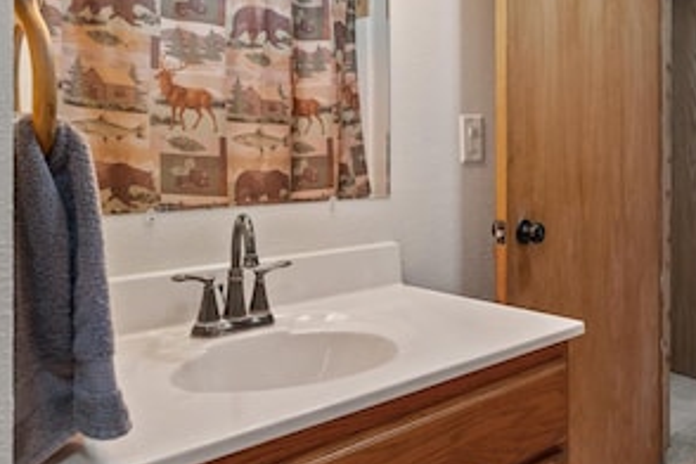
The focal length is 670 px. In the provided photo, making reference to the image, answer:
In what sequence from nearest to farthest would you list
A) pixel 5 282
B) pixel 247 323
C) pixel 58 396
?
pixel 5 282
pixel 58 396
pixel 247 323

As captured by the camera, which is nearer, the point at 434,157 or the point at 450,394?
the point at 450,394

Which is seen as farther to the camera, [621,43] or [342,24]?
[621,43]

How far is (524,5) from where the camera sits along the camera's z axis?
63.9 inches

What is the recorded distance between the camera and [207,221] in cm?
143

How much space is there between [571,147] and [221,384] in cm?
110

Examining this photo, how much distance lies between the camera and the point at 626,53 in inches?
76.3

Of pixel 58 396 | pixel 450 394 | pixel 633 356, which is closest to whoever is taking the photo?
pixel 58 396

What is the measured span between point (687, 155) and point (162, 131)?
2.65 metres

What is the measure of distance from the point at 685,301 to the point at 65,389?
311cm

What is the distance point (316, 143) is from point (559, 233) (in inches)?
28.2

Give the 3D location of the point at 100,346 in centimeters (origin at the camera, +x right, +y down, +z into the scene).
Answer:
(-25, 12, 78)

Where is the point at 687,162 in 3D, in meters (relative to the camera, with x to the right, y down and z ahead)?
(1.68, -0.34, 3.07)

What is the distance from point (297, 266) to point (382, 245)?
0.24 m

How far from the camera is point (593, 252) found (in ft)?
6.18

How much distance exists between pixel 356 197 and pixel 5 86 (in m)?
1.08

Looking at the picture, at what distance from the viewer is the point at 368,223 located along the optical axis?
5.40 ft

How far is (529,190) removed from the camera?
5.51 feet

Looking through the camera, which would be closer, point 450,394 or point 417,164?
point 450,394

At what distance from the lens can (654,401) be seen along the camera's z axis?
2.22 metres

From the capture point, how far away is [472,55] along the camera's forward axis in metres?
1.80

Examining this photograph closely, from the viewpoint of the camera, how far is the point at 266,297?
139 centimetres

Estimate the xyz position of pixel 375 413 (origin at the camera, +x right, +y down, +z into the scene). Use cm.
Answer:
(5, 25, 100)
